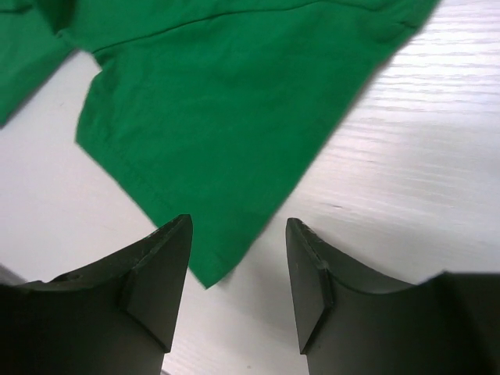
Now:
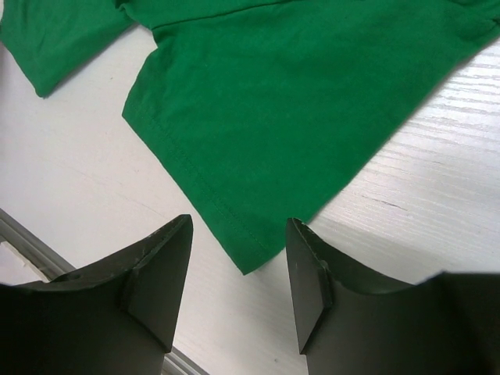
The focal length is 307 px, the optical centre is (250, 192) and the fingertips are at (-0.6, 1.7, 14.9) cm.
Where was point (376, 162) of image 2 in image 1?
[317, 166]
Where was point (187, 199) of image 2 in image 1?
[148, 219]
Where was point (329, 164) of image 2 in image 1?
[274, 172]
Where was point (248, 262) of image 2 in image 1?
[209, 275]
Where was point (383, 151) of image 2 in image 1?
[322, 155]
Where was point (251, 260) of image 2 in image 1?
[212, 272]
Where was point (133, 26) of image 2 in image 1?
[74, 51]
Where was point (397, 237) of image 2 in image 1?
[345, 236]
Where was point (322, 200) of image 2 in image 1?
[271, 208]
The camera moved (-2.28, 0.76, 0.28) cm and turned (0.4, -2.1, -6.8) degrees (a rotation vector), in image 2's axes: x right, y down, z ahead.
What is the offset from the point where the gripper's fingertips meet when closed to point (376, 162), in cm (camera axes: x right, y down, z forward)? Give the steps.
Same point in image 1: (317, 166)
Lens distortion: small
Without the rotation = (317, 166) rotated by (-0.4, 2.1, 6.8) degrees = (331, 177)
Parallax in x = 331 - 376 = -45 px
Pixels from centre = 331 - 250 = 81 px
Depth = (focal length * move right - pixels from centre * move ahead) / parallax = (307 * (-2.28) - 81 * 0.28) / (-45) = (-699.96 - 22.68) / (-45) = -722.64 / (-45) = 16.1 cm
Right of the camera = (x - centre x) * depth / focal length = (376 - 250) * 16.1 / 307 = 6.6 cm
Down from the camera = (y - centre y) * depth / focal length = (162 - 192) * 16.1 / 307 = -1.6 cm
Offset = (right, down, depth) - fingertips = (6.6, -1.6, 16.1) - (-0.6, 1.7, 14.9) = (7.2, -3.3, 1.2) cm
Would closing now pinch that exact spot? no
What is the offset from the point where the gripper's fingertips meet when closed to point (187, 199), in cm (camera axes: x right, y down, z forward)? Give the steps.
Same point in image 1: (148, 219)
Lens distortion: small
Without the rotation = (148, 219) rotated by (-0.4, 2.1, 6.8) degrees = (158, 209)
Parallax in x = 158 - 187 = -29 px
Pixels from centre = 158 - 250 = -92 px
Depth = (focal length * move right - pixels from centre * move ahead) / parallax = (307 * (-2.28) - (-92) * 0.28) / (-29) = (-699.96 - (-25.76)) / (-29) = -674.2 / (-29) = 23.2 cm
Right of the camera = (x - centre x) * depth / focal length = (187 - 250) * 23.2 / 307 = -4.8 cm
Down from the camera = (y - centre y) * depth / focal length = (199 - 192) * 23.2 / 307 = 0.5 cm
Offset = (right, down, depth) - fingertips = (-4.8, 0.5, 23.2) - (-0.6, 1.7, 14.9) = (-4.2, -1.2, 8.3) cm
Would closing now pinch that exact spot? no
